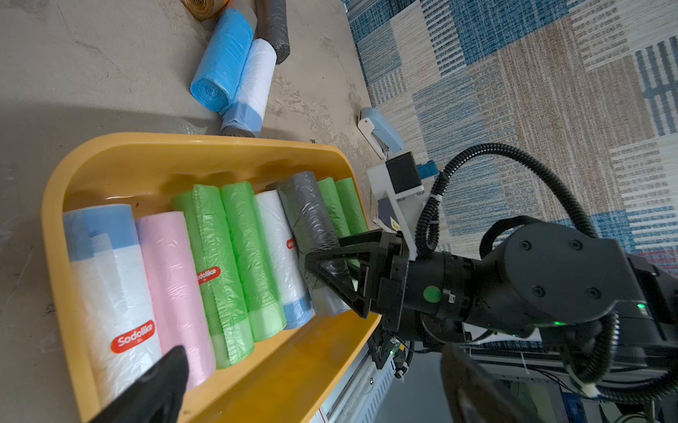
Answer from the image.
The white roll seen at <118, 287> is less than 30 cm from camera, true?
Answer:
yes
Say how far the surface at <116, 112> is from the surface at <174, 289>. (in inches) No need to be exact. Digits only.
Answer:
6
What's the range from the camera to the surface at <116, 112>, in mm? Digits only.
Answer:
212
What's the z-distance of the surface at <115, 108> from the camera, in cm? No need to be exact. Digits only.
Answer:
21
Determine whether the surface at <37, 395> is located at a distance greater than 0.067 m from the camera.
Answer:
yes
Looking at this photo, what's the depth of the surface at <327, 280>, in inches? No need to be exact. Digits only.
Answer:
11
